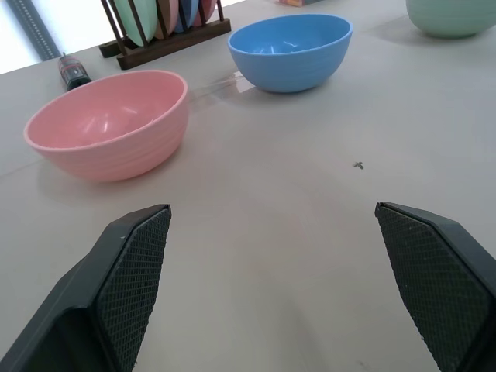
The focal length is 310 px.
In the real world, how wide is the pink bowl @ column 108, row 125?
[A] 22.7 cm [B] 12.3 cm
B

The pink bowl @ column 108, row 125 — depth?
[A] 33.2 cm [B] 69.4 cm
A

